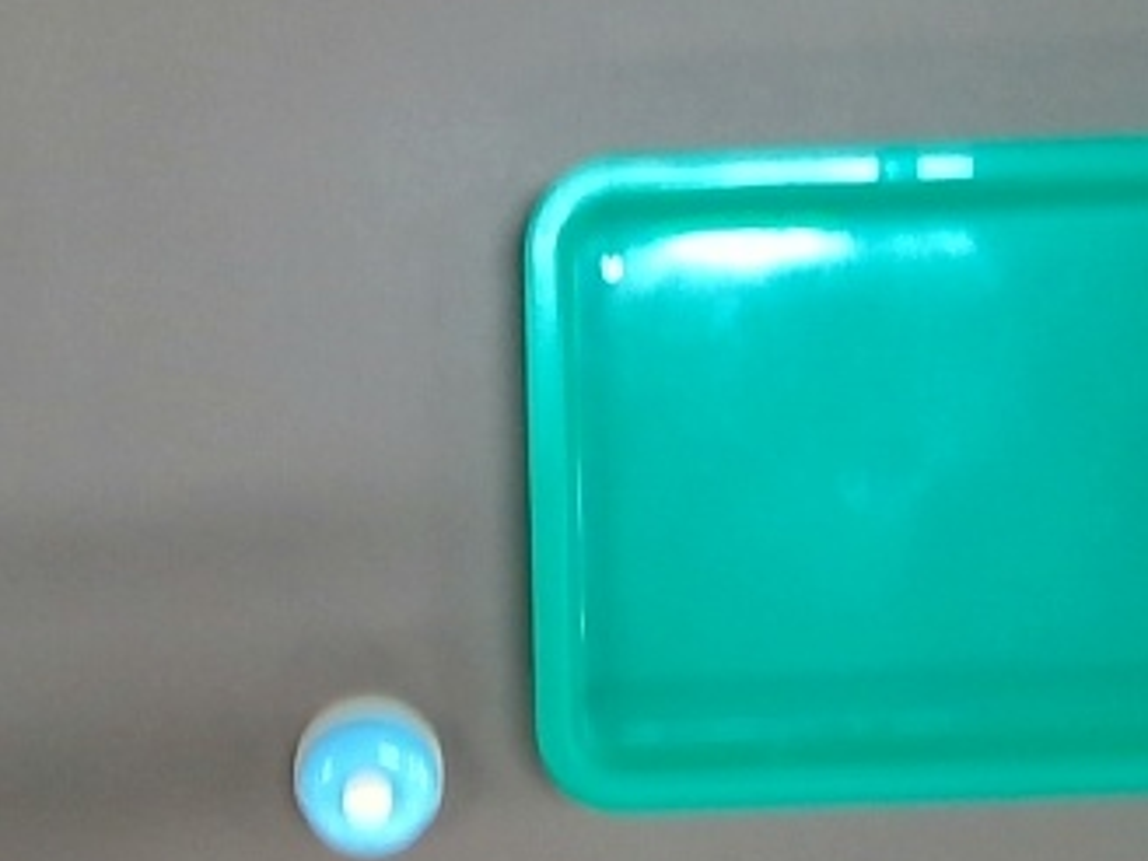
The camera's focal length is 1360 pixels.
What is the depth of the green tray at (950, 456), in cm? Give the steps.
Actual span ≈ 26.6 cm
Edge pixels: (945, 144), (969, 795)
Span in the image = √((969 − 945)² + (795 − 144)²) = 651 px
Depth = focal length × actual span / span in the image = 1360 × 26.6 / 651 = 55.6 cm
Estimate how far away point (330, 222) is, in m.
0.56
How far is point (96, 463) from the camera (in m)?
0.58
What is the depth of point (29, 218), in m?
0.56
